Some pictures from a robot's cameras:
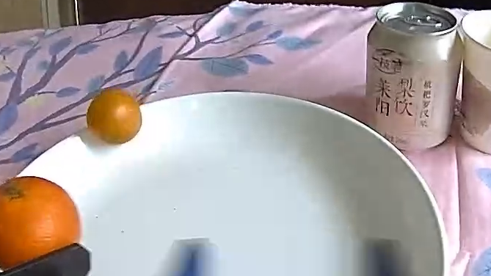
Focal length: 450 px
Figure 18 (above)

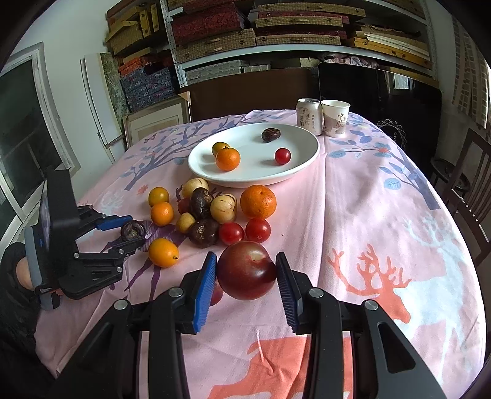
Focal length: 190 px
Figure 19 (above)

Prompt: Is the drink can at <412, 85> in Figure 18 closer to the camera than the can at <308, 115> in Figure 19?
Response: yes

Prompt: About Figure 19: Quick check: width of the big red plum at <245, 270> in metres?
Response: 0.036 metres

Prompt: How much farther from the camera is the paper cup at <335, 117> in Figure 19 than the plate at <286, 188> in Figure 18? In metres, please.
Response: 0.088 metres

